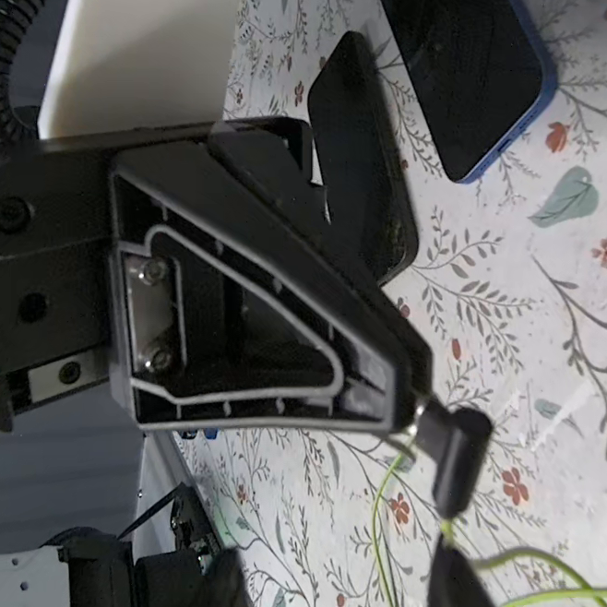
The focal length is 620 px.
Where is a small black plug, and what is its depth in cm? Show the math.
Pixel: (455, 457)
Edges: (435, 505), (461, 406)
Size in the image = sqrt((461 - 435)**2 + (505 - 406)**2) = 102 px
True size ~ 1.6 cm
Depth = focal length * true size / size in the image = 620 * 1.6 / 102 = 9.7 cm
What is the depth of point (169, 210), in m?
0.132
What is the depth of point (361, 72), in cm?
36.8
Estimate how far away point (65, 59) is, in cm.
14.2
